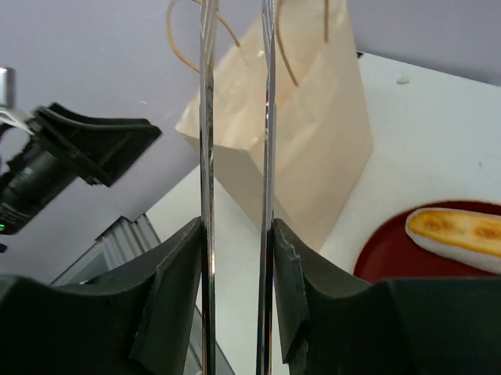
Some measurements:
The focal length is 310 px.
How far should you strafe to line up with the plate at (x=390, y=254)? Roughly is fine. 9 inches to the right
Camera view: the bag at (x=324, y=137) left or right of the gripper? Right
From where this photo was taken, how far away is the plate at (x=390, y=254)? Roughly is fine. 19 inches
